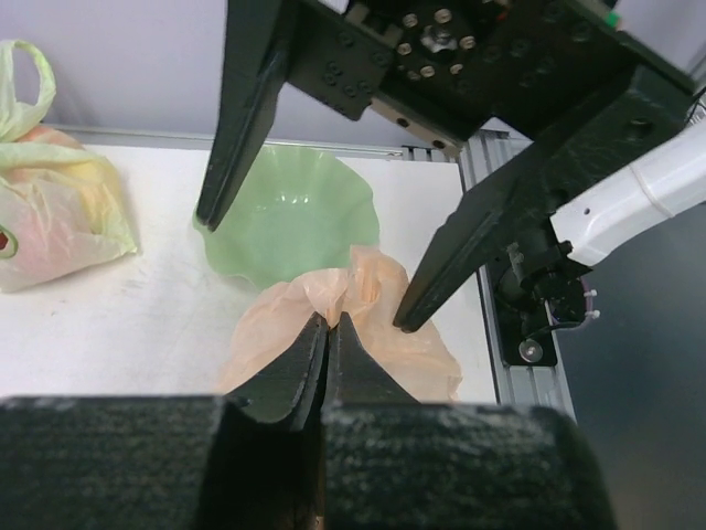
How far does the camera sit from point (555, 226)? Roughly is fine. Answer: About 45 centimetres
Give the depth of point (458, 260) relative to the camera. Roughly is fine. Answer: About 17 centimetres
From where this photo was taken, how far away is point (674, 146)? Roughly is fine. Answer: About 36 centimetres
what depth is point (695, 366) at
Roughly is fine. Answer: About 56 centimetres
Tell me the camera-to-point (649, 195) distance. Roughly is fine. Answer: About 38 centimetres
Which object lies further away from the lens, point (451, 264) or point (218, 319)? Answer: Point (218, 319)
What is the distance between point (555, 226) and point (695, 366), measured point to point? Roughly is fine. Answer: About 31 centimetres
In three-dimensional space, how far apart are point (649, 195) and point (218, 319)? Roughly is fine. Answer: About 47 centimetres
